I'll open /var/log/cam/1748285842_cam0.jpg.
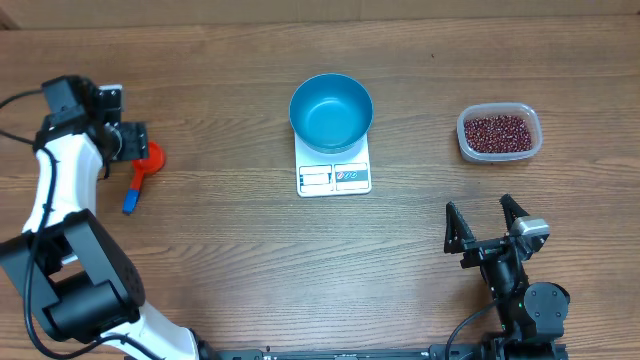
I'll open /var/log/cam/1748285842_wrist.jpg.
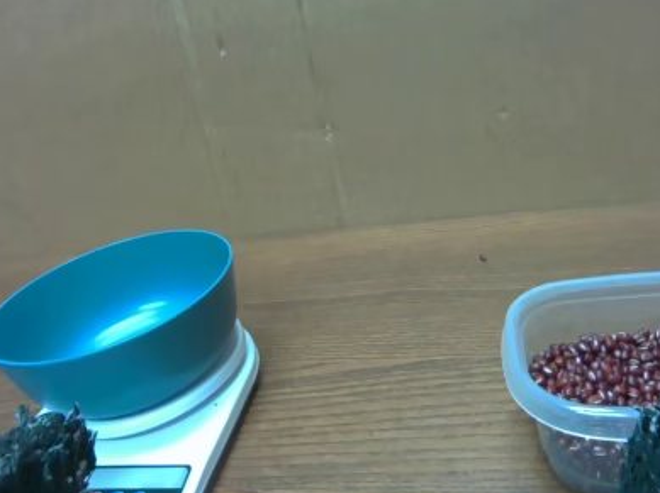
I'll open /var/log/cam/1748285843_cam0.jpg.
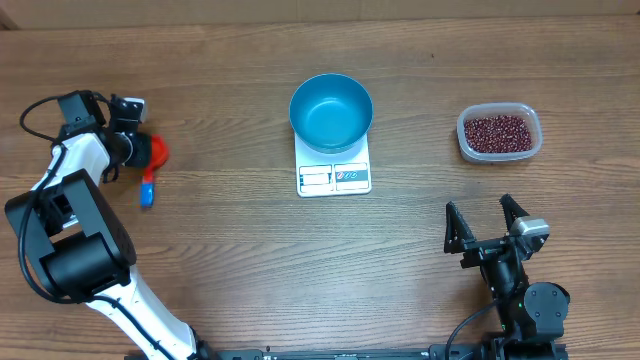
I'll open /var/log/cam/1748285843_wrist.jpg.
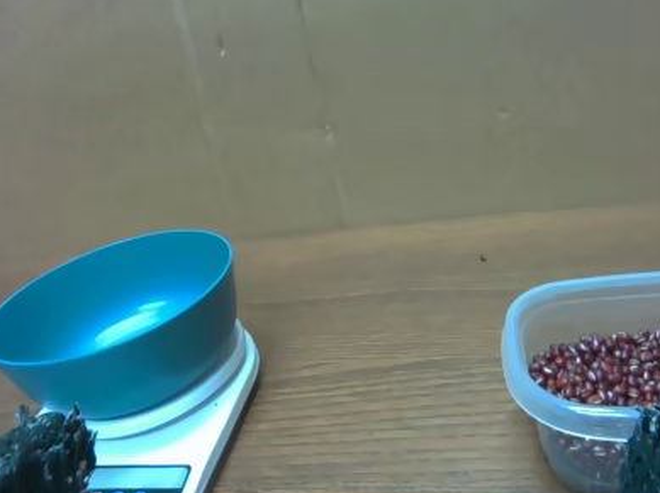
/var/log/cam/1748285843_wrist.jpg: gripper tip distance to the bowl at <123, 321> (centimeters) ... 40.0
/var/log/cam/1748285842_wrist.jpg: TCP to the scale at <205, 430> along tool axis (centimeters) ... 19.4
